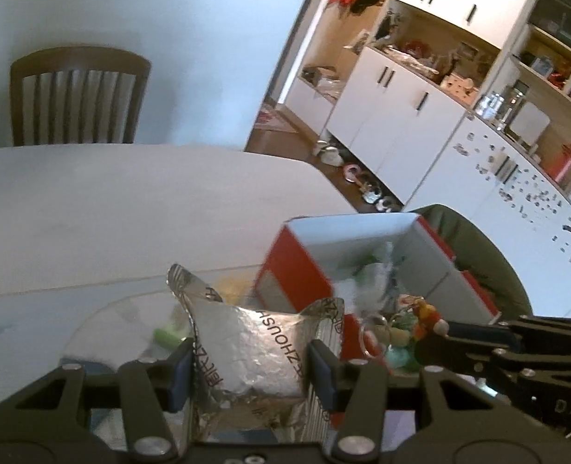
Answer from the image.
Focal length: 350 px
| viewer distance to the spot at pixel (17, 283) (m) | 0.289 |
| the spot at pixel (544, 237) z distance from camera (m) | 1.414 |
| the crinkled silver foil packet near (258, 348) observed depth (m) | 0.123 |
